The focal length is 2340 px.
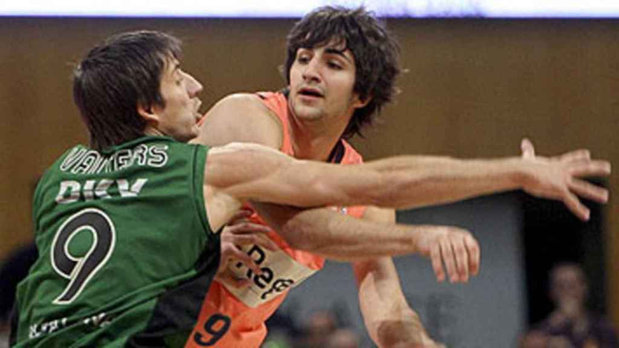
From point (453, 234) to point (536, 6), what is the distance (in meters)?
11.4

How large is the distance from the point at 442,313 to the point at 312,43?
942 cm

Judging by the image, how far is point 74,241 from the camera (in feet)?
21.6

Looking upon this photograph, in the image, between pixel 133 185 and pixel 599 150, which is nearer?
pixel 133 185

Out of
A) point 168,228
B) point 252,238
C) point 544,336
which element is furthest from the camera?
point 544,336

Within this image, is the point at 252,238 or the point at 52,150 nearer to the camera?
the point at 252,238

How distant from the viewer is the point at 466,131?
17953 millimetres

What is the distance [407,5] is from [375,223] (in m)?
10.1

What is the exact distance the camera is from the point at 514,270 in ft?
61.7

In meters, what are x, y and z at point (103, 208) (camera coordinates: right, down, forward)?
(-0.58, 0.10, 6.63)

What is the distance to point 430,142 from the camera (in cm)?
1794

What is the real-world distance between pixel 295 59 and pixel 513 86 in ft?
29.4

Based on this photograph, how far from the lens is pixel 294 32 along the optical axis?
30.5 ft

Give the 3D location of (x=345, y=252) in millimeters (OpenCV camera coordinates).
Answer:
(114, 249, 7375)

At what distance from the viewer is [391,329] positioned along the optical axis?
28.4ft

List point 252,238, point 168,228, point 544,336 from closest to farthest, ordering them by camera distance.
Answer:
point 168,228
point 252,238
point 544,336

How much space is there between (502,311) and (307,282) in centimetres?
163

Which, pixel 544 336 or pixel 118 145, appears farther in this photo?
pixel 544 336

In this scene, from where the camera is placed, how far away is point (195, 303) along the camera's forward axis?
22.1 ft

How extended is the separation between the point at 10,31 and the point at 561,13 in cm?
421

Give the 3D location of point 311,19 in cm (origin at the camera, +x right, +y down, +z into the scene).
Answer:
(1, -60, 910)

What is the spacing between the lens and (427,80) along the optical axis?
17906 millimetres

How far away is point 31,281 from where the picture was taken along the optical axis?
6.79 metres
